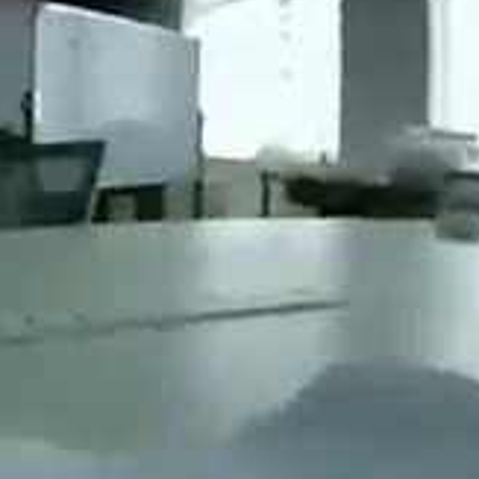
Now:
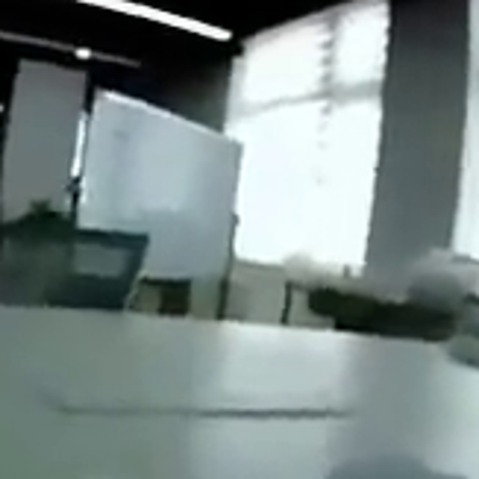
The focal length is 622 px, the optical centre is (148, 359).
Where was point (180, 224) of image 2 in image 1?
[145, 129]
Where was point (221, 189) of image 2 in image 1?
[184, 88]
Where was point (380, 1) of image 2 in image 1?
out of view
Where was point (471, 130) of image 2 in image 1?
[435, 4]
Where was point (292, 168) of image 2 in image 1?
[256, 60]
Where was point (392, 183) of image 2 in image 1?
[360, 64]
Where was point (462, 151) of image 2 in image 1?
[429, 26]
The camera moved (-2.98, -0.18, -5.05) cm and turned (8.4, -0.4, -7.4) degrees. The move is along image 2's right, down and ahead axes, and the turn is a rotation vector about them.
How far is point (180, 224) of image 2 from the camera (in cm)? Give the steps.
In image 1: (145, 129)
Lens distortion: too large to triangulate
Estimated depth ≈ 227.7 cm
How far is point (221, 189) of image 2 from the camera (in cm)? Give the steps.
In image 1: (184, 88)
Lens distortion: too large to triangulate
Estimated depth ≈ 242.8 cm
